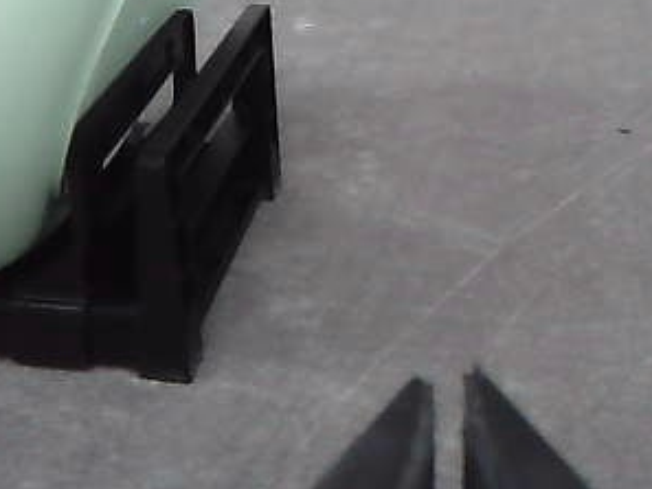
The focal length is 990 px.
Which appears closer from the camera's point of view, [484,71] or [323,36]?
[484,71]

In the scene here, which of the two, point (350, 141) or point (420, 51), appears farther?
point (420, 51)

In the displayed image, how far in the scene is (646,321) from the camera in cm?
32.9

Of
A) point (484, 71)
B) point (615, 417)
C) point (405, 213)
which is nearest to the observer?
point (615, 417)

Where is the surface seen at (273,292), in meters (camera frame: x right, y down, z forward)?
(-0.018, 0.016, 0.347)

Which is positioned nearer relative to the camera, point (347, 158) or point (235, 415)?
point (235, 415)

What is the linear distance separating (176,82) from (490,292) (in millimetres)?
132

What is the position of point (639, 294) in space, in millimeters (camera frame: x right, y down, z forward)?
(110, 18, 340)

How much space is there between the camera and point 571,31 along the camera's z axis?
0.53 m

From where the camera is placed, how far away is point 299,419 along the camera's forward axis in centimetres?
29.8

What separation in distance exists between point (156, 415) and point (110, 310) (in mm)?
35

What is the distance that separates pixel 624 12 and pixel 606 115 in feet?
0.44

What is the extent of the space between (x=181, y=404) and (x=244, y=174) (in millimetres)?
97

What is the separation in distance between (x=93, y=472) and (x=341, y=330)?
0.09 meters

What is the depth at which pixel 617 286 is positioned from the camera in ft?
1.13

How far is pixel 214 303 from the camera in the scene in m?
0.34

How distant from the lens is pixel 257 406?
303mm

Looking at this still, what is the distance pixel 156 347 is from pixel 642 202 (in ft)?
0.65

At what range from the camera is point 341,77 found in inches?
19.09

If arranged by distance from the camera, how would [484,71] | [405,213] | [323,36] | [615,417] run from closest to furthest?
[615,417] < [405,213] < [484,71] < [323,36]

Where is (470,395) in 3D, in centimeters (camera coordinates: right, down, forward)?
(1.7, 1.8, 12.0)

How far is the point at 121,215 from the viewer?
31.7cm

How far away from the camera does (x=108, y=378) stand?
316mm
